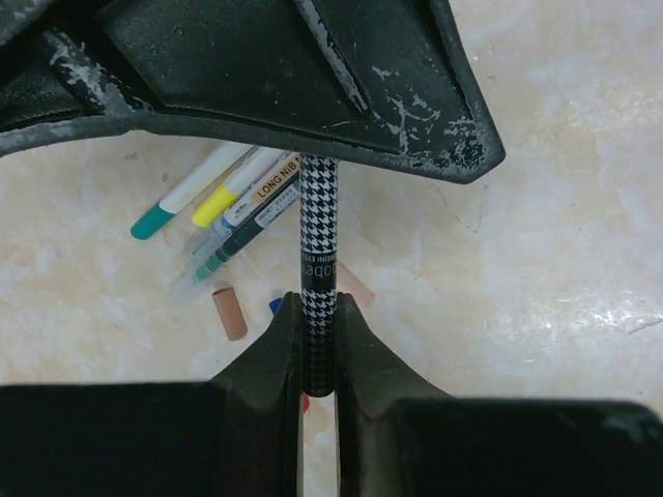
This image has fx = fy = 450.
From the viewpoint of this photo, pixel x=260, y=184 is 231 millimetres away.
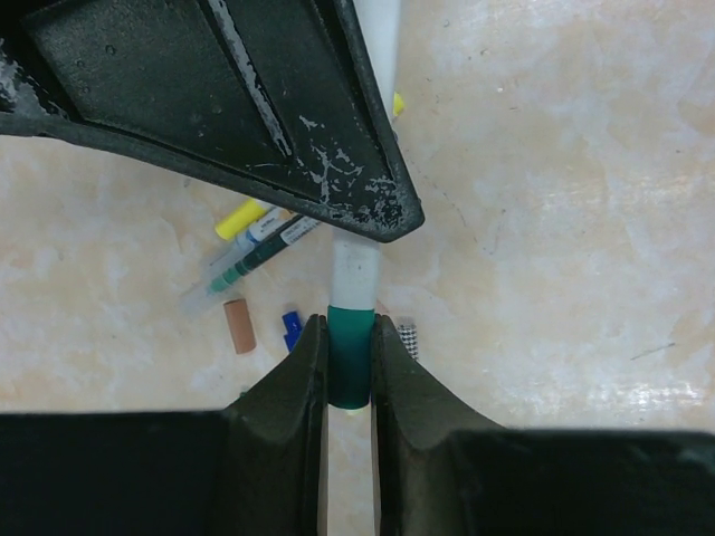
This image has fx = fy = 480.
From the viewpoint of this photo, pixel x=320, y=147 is 109 millimetres away.
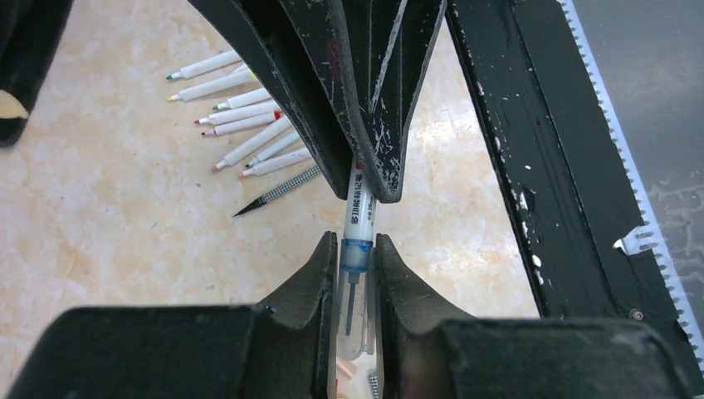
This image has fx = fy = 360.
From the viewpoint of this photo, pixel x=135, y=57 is 413 millimetres away.
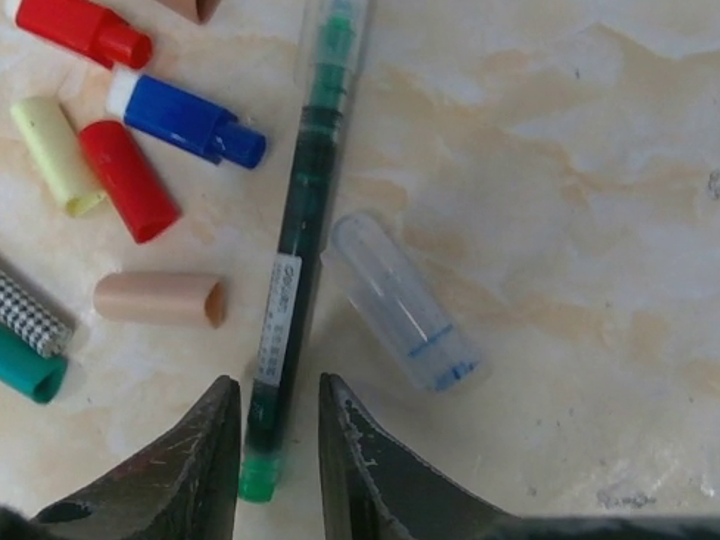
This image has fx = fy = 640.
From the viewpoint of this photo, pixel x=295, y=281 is 144 millimetres away.
